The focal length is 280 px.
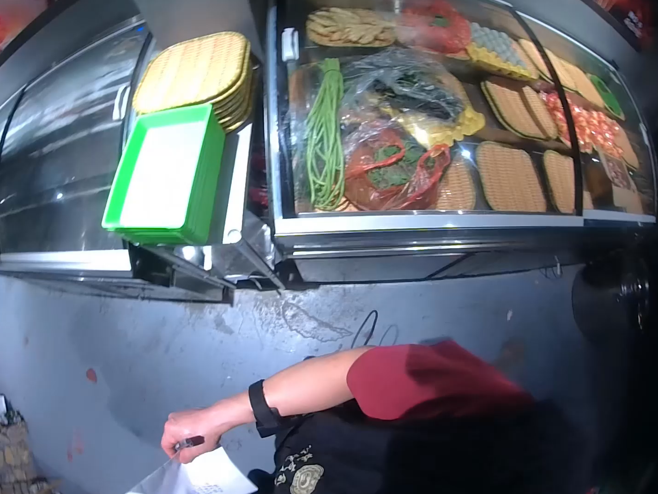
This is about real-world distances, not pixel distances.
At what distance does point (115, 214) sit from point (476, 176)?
1.034 meters

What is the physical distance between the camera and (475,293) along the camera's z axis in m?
1.393

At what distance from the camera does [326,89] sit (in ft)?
2.409

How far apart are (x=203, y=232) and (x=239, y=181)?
0.505ft

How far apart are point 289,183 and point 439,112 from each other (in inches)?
18.48

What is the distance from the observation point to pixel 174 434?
304 mm

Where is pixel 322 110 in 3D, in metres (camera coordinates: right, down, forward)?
(-0.010, -0.382, 0.734)

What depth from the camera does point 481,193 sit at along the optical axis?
0.845 m

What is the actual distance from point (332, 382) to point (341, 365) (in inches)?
1.03

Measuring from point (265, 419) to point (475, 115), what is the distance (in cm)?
94.5

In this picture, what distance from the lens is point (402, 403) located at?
0.234 metres

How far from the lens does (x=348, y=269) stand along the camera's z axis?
143.9 cm

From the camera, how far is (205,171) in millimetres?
521

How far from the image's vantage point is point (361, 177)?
0.687 meters

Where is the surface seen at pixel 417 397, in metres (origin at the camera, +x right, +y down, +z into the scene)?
(0.085, 0.135, 0.225)

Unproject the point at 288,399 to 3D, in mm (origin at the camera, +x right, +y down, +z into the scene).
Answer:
(-50, 209, 348)

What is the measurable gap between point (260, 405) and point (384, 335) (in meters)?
1.124

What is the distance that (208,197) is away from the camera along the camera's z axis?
21.82 inches
